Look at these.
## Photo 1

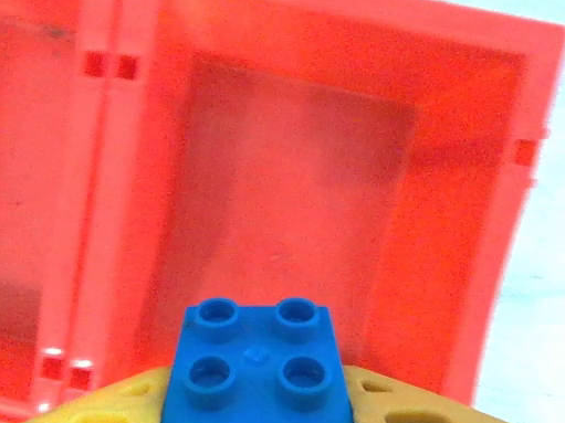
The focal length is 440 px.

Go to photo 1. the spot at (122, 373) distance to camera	0.148 meters
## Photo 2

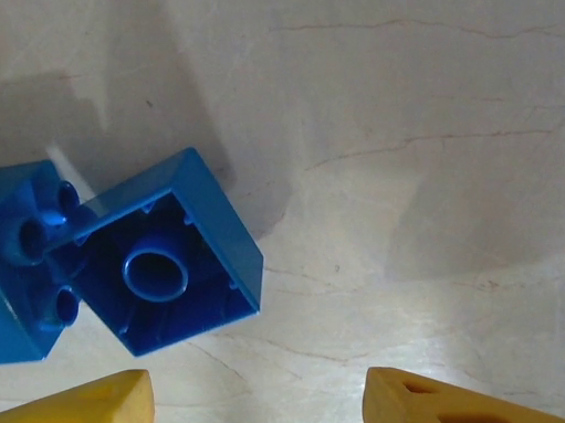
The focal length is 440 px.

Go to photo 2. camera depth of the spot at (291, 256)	0.108 meters
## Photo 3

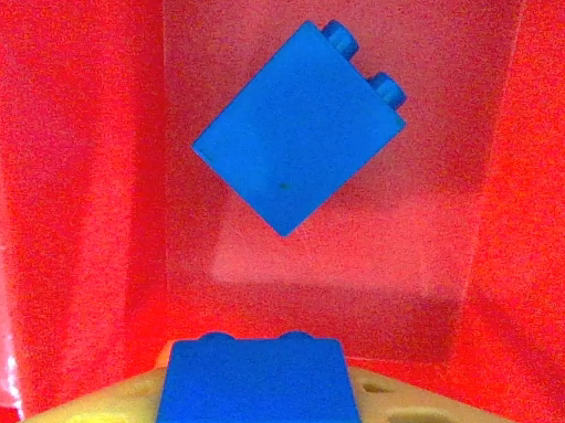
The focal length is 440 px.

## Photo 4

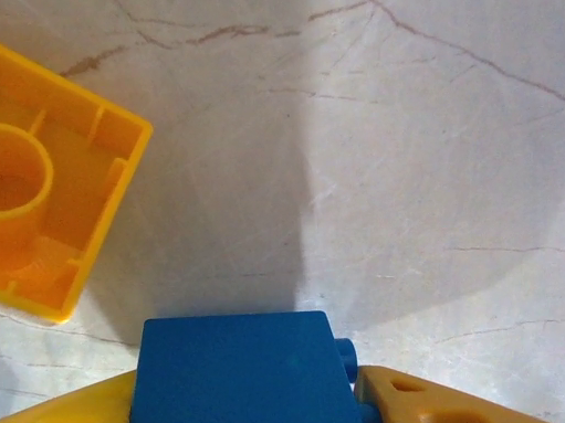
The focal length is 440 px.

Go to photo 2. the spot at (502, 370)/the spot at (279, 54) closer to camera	the spot at (279, 54)
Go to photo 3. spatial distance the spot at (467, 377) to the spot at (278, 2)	0.125 meters
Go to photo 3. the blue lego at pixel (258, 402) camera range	0.068 meters
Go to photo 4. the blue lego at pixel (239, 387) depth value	0.078 meters
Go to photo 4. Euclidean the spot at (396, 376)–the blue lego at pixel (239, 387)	0.031 meters
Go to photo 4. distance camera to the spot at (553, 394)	0.133 meters
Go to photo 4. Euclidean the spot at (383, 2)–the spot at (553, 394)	0.126 meters
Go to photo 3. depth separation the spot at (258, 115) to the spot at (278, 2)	0.023 meters
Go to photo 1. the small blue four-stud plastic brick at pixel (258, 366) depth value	0.074 meters
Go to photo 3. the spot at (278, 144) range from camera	0.100 meters
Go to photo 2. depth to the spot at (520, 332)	0.119 meters
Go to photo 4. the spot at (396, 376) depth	0.085 meters
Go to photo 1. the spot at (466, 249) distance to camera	0.135 meters
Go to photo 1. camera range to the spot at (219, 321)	0.084 meters
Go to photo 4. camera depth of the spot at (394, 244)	0.095 meters
